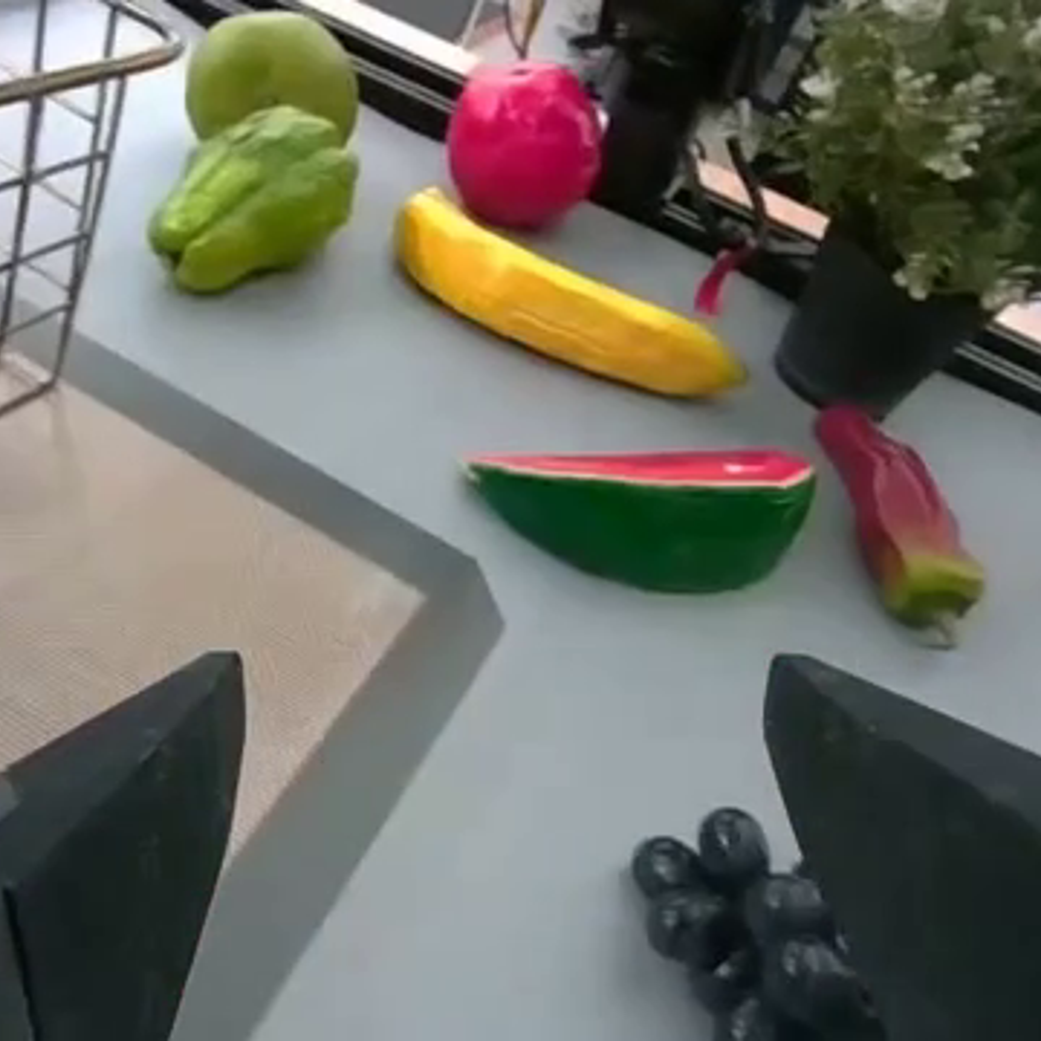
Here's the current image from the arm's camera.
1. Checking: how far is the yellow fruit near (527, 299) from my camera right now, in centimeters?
40.0 centimeters
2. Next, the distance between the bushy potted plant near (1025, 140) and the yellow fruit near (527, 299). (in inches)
7.6 inches
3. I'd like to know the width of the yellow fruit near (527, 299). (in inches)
1.4 inches
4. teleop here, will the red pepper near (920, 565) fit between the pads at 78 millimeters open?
yes
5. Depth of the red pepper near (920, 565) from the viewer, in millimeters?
338 millimeters
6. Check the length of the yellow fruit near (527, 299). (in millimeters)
163 millimeters
